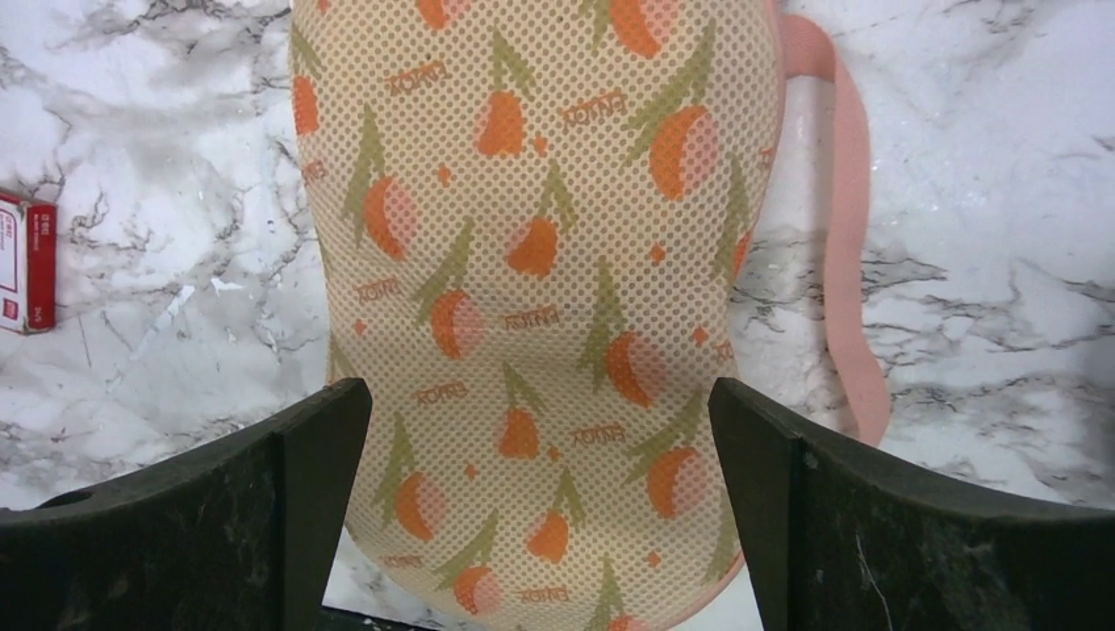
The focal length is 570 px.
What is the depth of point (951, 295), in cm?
21.7
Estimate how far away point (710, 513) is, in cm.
20.8
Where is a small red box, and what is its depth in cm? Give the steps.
Location: (29, 216)
Opposite edges: (28, 199), (28, 333)
Size in pixels = 333 - 199 = 134 px
Actual size ≈ 7.1 cm
Depth = focal length * actual size / size in pixels = 570 * 7.1 / 134 = 30.2 cm
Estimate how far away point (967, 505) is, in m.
0.067
